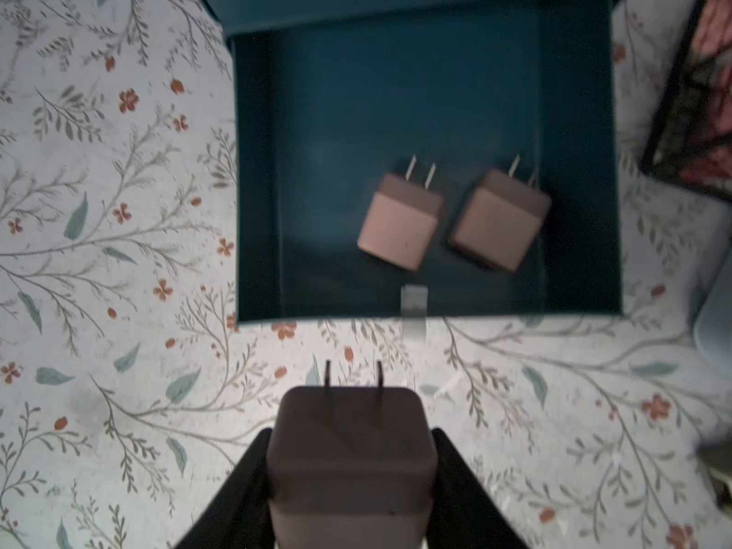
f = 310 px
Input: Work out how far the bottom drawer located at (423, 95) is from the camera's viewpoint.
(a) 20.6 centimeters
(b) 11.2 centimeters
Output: a
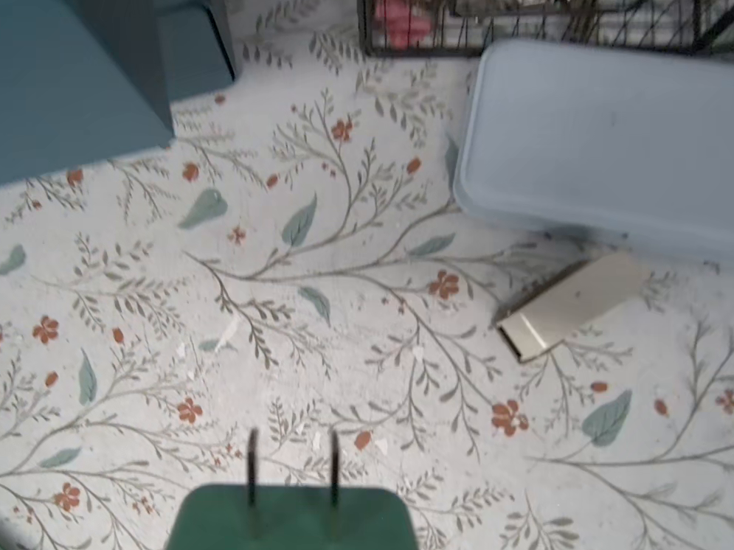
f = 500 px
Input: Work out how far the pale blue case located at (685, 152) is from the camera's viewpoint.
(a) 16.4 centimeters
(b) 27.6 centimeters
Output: b
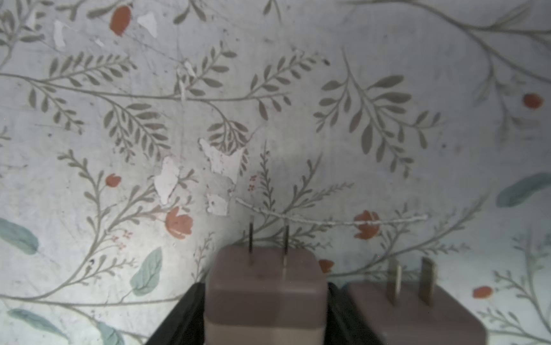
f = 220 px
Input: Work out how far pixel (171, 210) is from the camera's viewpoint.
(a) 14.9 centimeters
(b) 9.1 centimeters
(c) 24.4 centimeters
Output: b
